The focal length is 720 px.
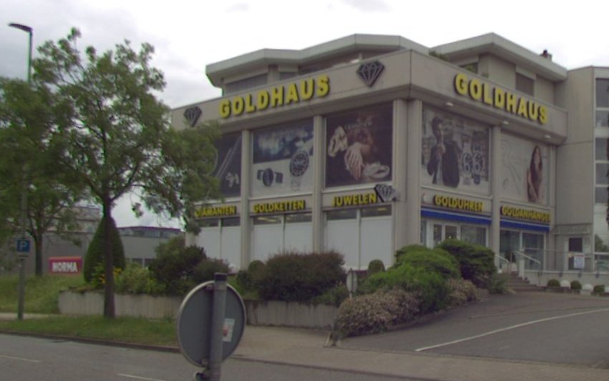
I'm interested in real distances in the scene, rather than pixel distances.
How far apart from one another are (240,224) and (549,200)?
16.4m

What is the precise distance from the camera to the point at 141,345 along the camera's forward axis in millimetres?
18323

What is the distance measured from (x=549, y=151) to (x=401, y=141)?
1228 cm

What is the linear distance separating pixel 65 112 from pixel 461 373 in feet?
47.7

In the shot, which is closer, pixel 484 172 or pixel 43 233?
pixel 484 172

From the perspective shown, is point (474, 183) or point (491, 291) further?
point (474, 183)

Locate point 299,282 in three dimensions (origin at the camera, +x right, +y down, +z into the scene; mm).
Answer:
(-130, 3136, 25246)

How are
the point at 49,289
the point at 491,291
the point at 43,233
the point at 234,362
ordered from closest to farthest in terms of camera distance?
1. the point at 234,362
2. the point at 491,291
3. the point at 49,289
4. the point at 43,233

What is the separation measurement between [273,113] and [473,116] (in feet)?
31.2

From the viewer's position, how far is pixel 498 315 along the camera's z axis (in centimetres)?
2015

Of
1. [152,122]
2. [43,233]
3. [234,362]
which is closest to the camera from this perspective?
[234,362]

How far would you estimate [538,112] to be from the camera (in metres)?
35.7

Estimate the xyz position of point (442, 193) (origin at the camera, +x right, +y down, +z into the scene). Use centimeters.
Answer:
(605, 7, 3092)

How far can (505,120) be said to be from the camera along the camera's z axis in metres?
34.0

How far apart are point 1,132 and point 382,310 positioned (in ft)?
36.2

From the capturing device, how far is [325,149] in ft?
109

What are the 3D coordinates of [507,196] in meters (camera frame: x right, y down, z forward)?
(10.12, 0.26, 34.81)

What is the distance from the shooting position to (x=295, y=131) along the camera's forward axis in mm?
34929

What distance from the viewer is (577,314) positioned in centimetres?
1885

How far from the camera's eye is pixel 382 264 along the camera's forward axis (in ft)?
83.7

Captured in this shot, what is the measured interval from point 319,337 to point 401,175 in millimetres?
11566

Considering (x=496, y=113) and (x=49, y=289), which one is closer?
(x=496, y=113)

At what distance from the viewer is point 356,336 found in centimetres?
1869
